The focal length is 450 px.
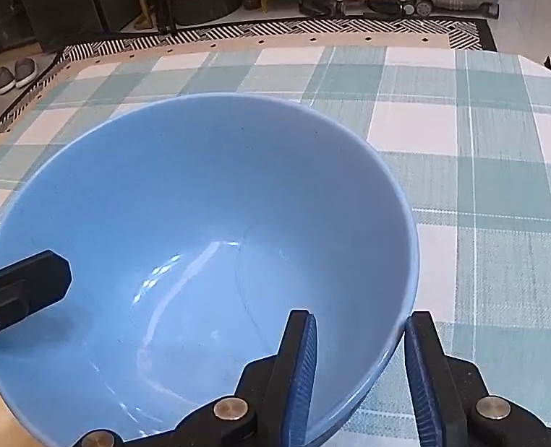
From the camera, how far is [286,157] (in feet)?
0.704

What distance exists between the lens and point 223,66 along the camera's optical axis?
1.804 feet

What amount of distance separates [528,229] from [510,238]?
0.019 meters

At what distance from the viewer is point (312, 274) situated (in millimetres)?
211

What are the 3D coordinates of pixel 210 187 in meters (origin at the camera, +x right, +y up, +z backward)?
(-0.036, 0.019, -0.237)

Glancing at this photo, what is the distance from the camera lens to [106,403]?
18.0cm

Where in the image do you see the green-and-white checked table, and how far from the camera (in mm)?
(518, 222), 304 mm

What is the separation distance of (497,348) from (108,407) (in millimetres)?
226

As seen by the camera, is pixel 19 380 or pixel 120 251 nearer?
pixel 19 380

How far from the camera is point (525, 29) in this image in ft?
4.857

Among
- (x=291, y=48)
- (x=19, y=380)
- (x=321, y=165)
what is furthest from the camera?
(x=291, y=48)

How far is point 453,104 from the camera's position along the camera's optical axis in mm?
412

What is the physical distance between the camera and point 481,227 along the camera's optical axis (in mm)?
307

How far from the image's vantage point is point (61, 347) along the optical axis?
0.190 metres

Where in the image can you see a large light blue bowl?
[191, 237]

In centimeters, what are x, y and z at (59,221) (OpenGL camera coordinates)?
(-11.3, 0.1, -21.1)

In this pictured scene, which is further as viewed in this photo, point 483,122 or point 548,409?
point 483,122

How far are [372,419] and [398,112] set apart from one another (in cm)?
29.6

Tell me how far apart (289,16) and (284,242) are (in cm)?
186.9
